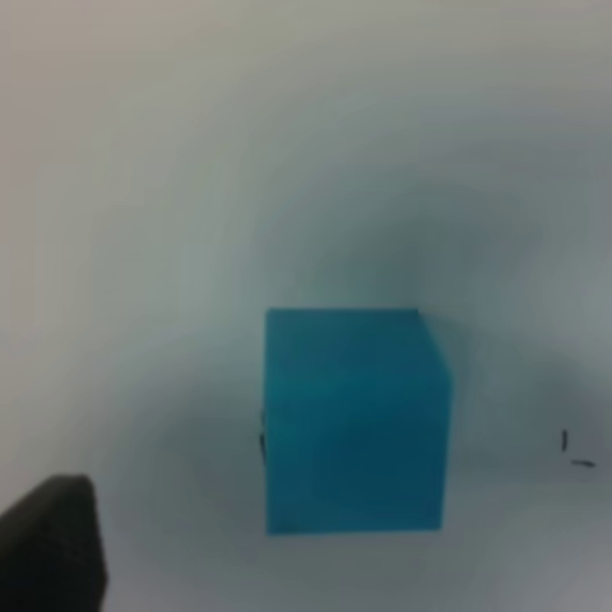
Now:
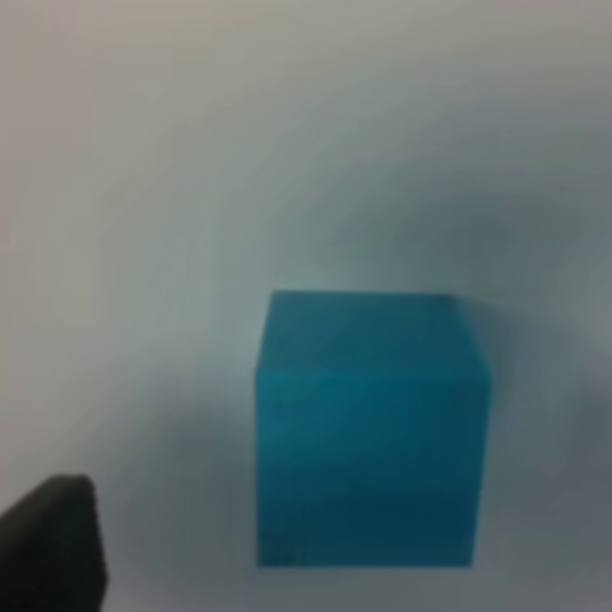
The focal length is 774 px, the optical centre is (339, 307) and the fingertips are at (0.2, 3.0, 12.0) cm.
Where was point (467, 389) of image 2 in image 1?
[433, 391]
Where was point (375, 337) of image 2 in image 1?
[357, 346]
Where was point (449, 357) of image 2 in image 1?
[419, 362]
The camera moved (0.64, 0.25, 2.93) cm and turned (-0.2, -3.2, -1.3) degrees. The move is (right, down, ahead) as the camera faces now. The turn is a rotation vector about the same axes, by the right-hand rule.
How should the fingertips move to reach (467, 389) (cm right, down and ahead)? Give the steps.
Same point in image 1: (433, 391)
Lens distortion: small
Corrected for the turn = (433, 391) rotated by (0.2, 3.2, 1.3) degrees = (475, 392)
Shift in x = 475 − 467 = 8 px, too small to triangulate
Estimated depth ≈ 12.9 cm
Right of the camera = (x − centre x) × depth ÷ focal length = (467 − 339) × 12.9 ÷ 774 = 2.1 cm
Down from the camera = (y − centre y) × depth ÷ focal length = (389 − 307) × 12.9 ÷ 774 = 1.4 cm
From the fingertips = (right, down, depth) − fingertips = (2.1, 1.4, 12.9) − (0.2, 3.0, 12.0) = (1.9, -1.6, 0.9) cm
Between the fingers? maybe
